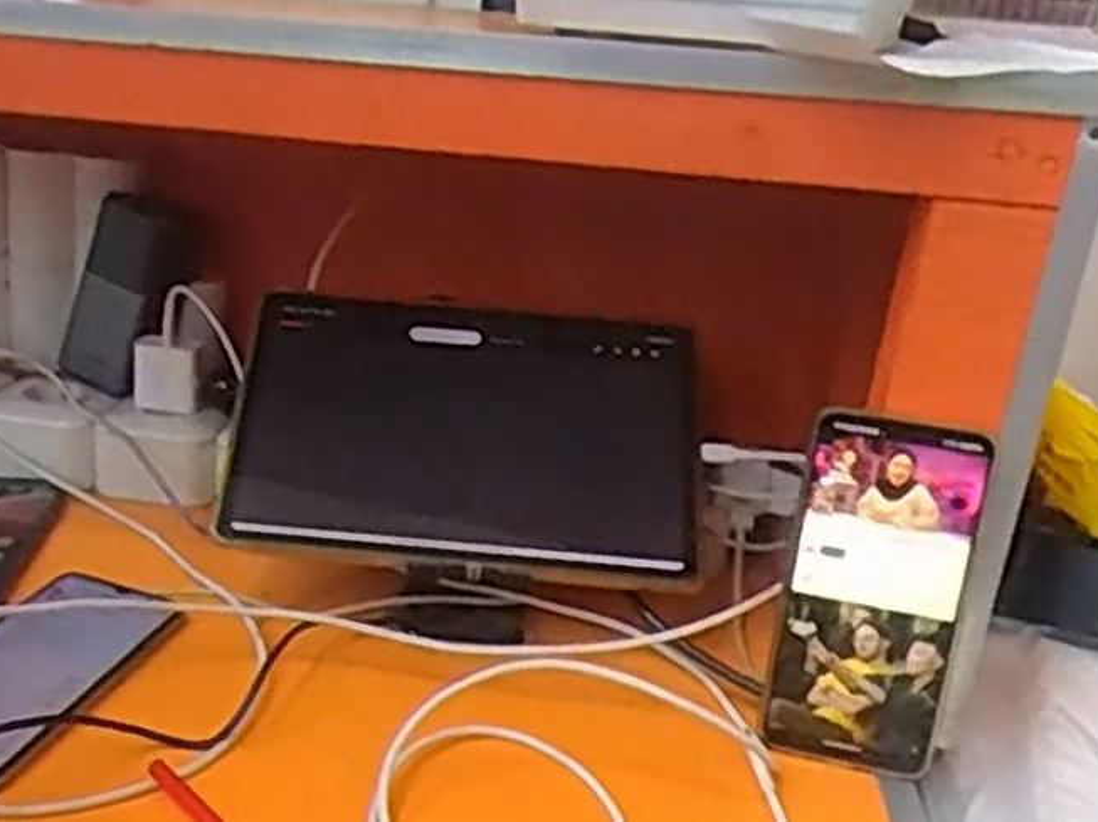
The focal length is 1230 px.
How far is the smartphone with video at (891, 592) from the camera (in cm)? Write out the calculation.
Edge pixels: (903, 419), (835, 761)
Actual size ~ 15.8 cm
Apparent size = sqrt((903 - 835)**2 + (761 - 419)**2) = 349 px
Distance from the camera = focal length * actual size / apparent size = 1230 * 15.8 / 349 = 55.7 cm
